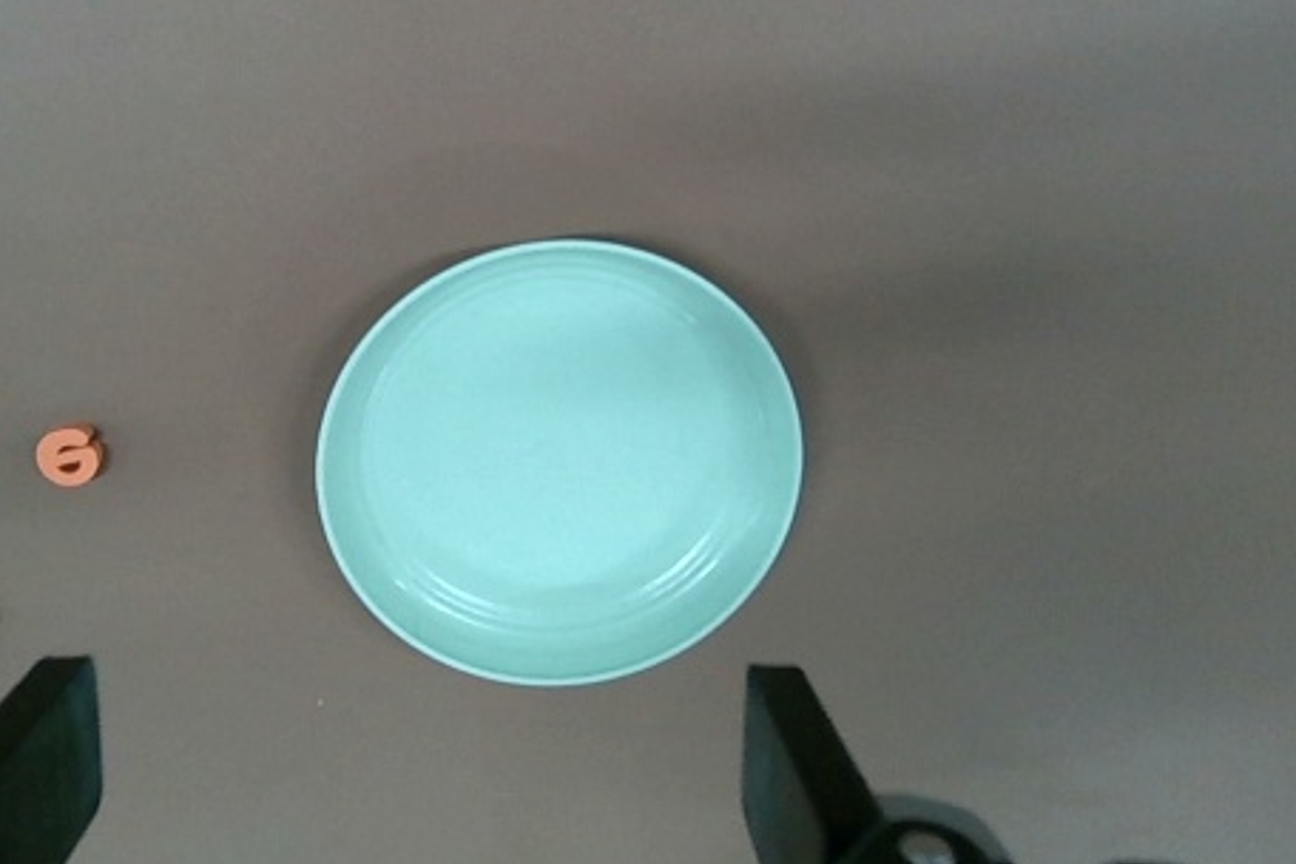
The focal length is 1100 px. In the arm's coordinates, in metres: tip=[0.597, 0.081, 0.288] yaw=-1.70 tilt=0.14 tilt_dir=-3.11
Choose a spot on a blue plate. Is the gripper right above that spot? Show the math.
Blue plate: at (558, 470)
Going straight down, the gripper lands at: (452, 266)
Gap right in the image ~ 0.044 m
Gap up in the image ~ -0.095 m
Image right, in the arm's axes = (cos(yaw), sin(yaw)) = (cos(-1.70), sin(-1.70)) = (-0.129, -0.992)
Image up, in the arm's axes = (-sin(yaw), cos(yaw)) = (0.992, -0.129)
Move = gap right * image right + gap up * image up = 0.044 * (-0.129, -0.992) + (-0.095) * (0.992, -0.129) = (-0.100, -0.031) m
Target = tip + move = (0.597, 0.081) + (-0.100, -0.031) = (0.497, 0.050) m
Distance to move = sqrt((-0.100)**2 + (-0.031)**2) = 0.105 m
Lined up (within 0.02 m)? 0.105 >= 0.02, so no
